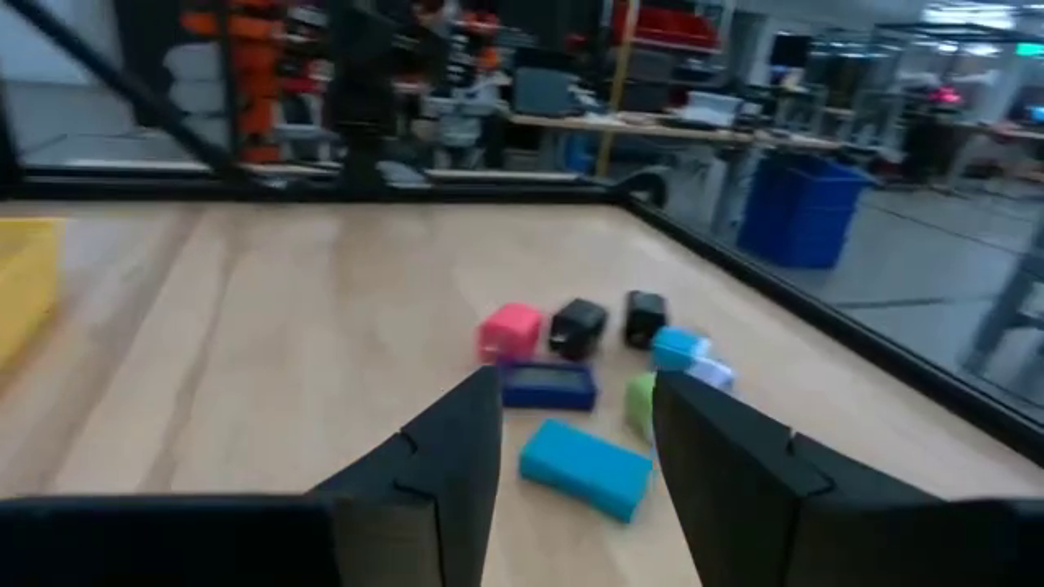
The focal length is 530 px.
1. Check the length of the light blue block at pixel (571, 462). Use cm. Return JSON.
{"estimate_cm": 6.2}
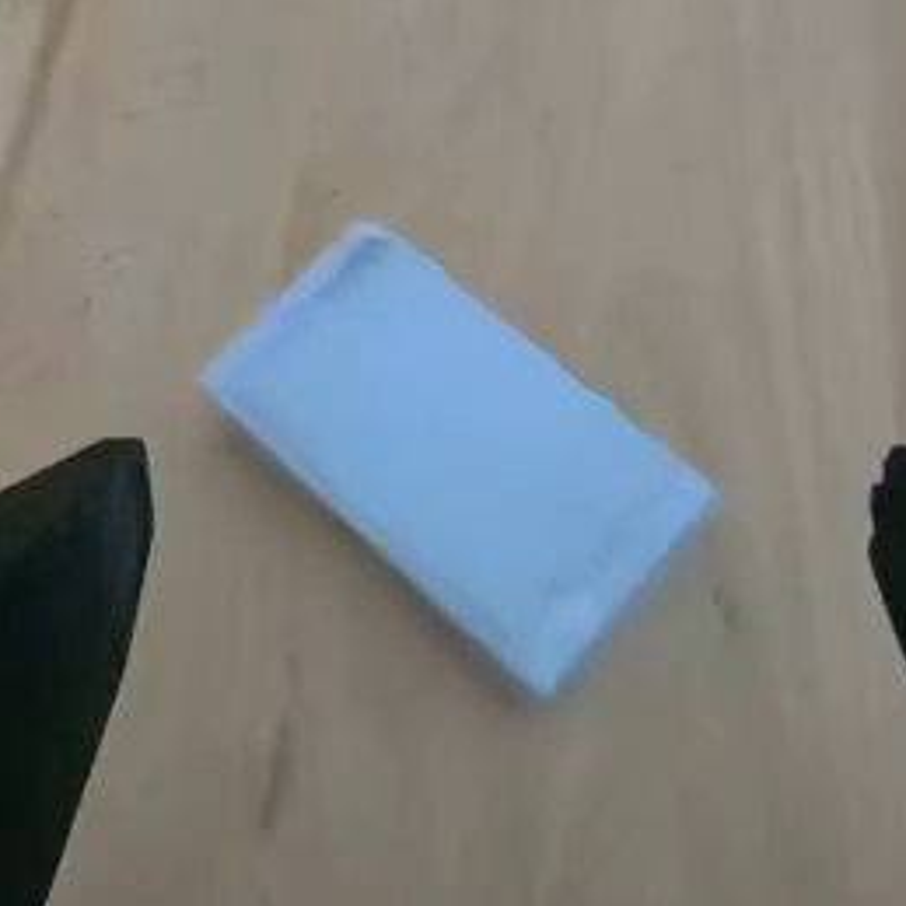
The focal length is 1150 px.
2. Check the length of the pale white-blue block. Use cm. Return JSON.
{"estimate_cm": 6.6}
